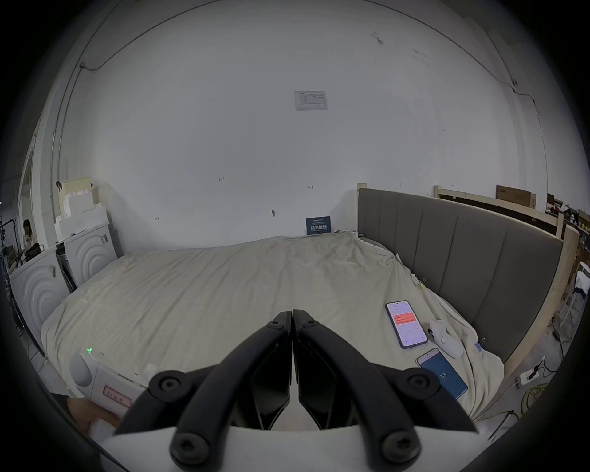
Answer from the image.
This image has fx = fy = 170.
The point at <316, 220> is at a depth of 123.4 centimeters.
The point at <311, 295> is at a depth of 56.1 centimeters.
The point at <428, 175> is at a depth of 117.6 centimeters.
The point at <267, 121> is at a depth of 100.8 centimeters.
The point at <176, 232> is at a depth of 117.6 centimeters.
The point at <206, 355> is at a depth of 34.2 centimeters.
